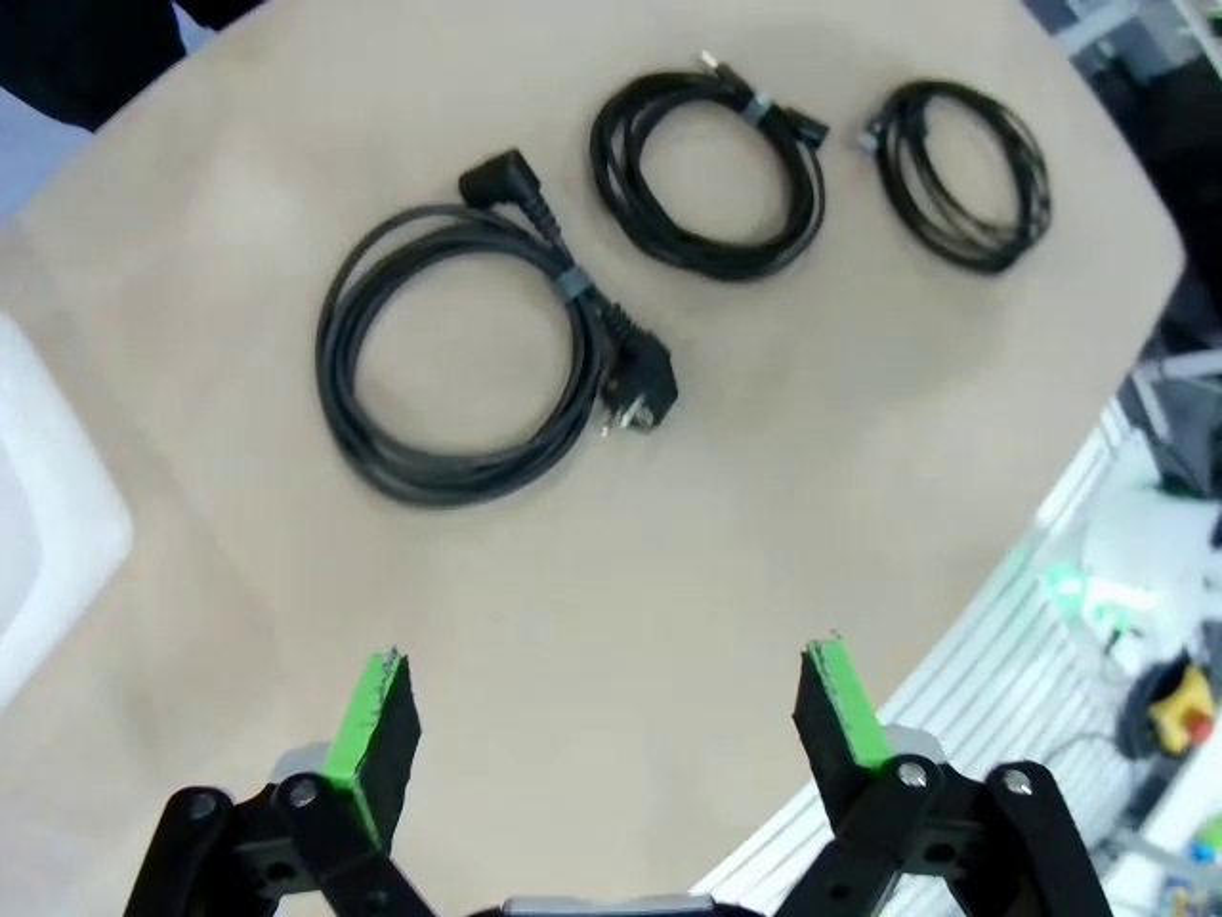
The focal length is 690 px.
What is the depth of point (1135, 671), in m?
0.601
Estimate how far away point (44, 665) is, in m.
0.294
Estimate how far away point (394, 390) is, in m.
0.345
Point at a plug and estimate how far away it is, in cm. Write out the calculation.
Location: (638, 390)
Edge pixels: (626, 427), (660, 340)
Span in the image = √((660 − 626)² + (427 − 340)²) = 93 px
Actual span ≈ 4.9 cm
Distance from the camera = focal length × actual span ÷ span in the image = 690 × 4.9 ÷ 93 = 36.4 cm
